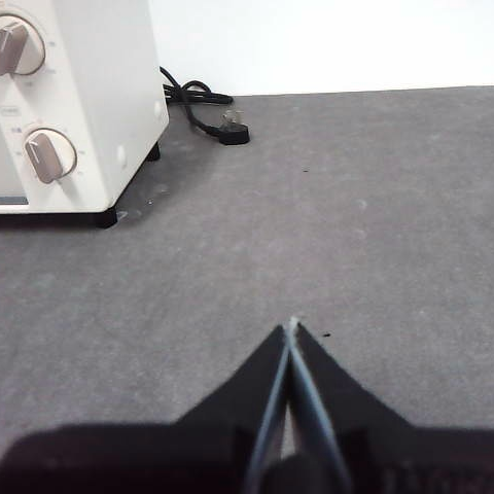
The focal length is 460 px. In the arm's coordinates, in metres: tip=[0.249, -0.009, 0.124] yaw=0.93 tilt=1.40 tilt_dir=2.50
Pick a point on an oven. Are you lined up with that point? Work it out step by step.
Oven: pixel (54, 103)
Spot straight below the gripper: below the picture
Offset right in the picture ~ -0.165 m
Offset up in the picture ~ 0.225 m
Picture right, in the arm's axes = (cos(yaw), sin(yaw)) = (cos(0.93), sin(0.93)) = (0.598, 0.802)
Picture up, in the arm's axes = (-sin(yaw), cos(yaw)) = (-0.802, 0.598)
Move = offset right * picture right + offset up * picture up = -0.165 * (0.598, 0.802) + 0.225 * (-0.802, 0.598) = (-0.279, 0.002) m
Target = tip + move = (0.249, -0.009) + (-0.279, 0.002) = (-0.030, -0.007) m
Length of the move = sqrt((-0.279)**2 + 0.002**2) = 0.279 m
Lined up (within 0.02 m)? 0.279 >= 0.02, so no
